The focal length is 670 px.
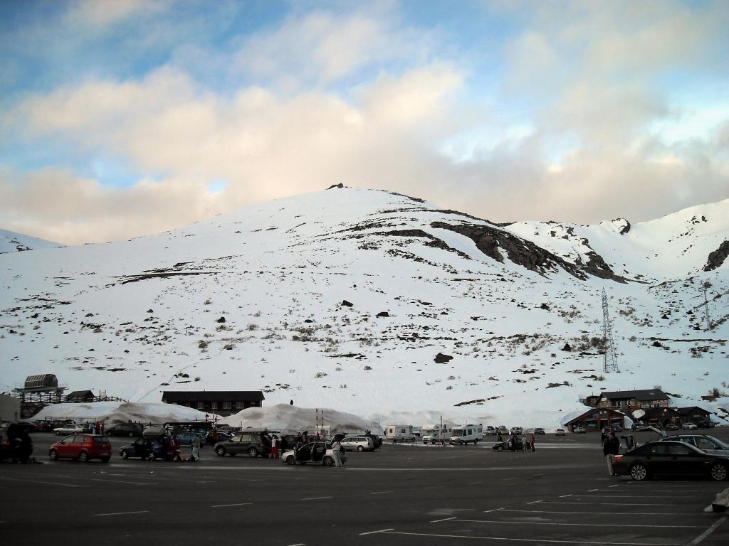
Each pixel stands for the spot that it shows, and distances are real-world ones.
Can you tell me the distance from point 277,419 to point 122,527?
41.2 meters

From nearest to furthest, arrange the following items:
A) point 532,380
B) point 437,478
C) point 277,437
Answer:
1. point 437,478
2. point 277,437
3. point 532,380

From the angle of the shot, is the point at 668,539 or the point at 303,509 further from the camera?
the point at 303,509

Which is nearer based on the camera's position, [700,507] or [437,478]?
[700,507]

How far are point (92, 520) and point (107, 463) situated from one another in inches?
740

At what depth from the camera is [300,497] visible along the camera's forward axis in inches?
730

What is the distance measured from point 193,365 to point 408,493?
6195 centimetres

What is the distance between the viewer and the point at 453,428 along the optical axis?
2314 inches

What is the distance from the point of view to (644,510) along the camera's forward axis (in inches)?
590

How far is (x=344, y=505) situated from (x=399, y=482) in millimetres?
7239

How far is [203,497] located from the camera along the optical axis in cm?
1811

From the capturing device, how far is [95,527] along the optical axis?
12.6m

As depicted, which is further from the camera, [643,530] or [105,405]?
[105,405]

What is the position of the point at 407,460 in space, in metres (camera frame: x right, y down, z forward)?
(2.29, 9.97, 35.84)

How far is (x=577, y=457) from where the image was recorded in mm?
35094

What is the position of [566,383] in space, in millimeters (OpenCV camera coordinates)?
(21162, 11608, 70688)

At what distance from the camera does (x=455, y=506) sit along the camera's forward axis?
16531 millimetres

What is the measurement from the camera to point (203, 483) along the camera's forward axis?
22.4 metres

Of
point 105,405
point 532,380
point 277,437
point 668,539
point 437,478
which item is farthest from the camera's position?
point 532,380

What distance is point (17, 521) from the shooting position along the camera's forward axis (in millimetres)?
13086

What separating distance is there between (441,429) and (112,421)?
87.8ft

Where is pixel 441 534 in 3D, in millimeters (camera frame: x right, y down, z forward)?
(1421, 4815, 12406)

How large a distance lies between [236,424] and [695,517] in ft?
149
